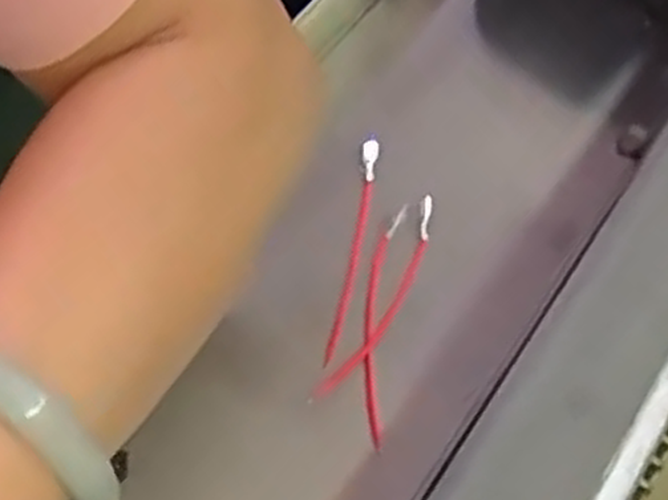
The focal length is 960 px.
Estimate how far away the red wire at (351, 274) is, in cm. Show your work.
Opposite edges: (371, 138), (332, 357)
Physical size ≈ 9.6 cm
Size in the image = √((371 - 332)² + (357 - 138)²) = 222 px
Depth = focal length × physical size / size in the image = 960 × 9.6 / 222 = 41.5 cm
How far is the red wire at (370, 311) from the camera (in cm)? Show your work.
Opposite edges: (405, 204), (375, 450)
Physical size ≈ 10.1 cm
Size in the image = √((405 - 375)² + (450 - 204)²) = 248 px
Depth = focal length × physical size / size in the image = 960 × 10.1 / 248 = 39.1 cm
